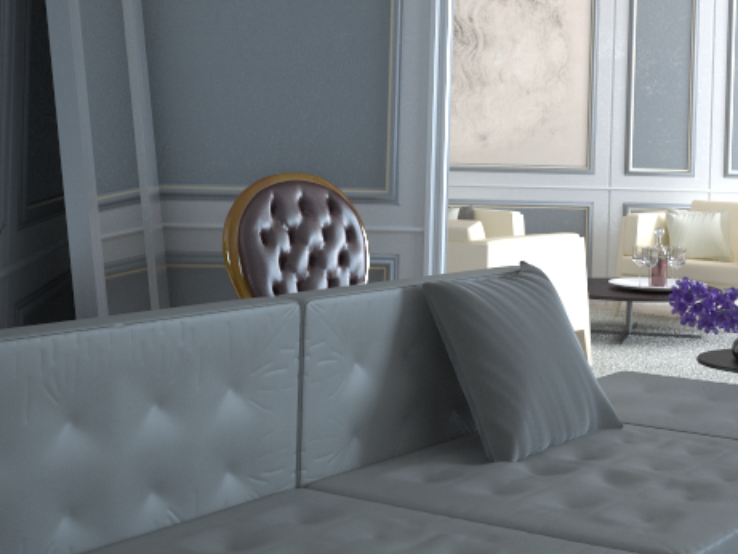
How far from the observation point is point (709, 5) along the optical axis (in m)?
7.89

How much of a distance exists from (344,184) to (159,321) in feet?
7.08

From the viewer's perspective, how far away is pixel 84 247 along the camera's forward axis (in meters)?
2.74

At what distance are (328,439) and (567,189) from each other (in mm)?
5662

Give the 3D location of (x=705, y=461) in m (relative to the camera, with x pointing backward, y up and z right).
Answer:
(-2.59, -0.34, 0.61)

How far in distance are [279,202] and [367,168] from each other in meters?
0.40

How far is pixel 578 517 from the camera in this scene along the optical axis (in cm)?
221

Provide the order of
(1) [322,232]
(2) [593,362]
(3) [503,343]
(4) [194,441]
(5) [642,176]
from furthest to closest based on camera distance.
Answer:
(5) [642,176] > (2) [593,362] > (1) [322,232] > (3) [503,343] > (4) [194,441]

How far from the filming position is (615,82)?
26.0 feet

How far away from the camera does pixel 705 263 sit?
7046mm

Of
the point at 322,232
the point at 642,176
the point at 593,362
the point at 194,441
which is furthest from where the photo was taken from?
the point at 642,176

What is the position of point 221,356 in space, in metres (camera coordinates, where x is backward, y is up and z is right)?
(-2.25, -0.12, -0.22)

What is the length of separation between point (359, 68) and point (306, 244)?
60cm

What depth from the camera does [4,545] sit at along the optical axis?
1952mm

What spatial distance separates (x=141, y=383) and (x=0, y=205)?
0.79 metres

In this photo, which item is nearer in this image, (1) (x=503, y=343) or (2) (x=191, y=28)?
(1) (x=503, y=343)

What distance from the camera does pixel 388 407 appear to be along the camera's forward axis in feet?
8.56

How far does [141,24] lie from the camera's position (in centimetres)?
404

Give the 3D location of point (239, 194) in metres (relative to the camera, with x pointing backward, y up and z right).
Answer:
(-3.94, 0.23, -0.35)

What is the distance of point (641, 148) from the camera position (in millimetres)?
7960

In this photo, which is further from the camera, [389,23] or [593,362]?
[593,362]

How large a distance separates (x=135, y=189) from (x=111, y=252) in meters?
0.58

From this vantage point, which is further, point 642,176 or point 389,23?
point 642,176
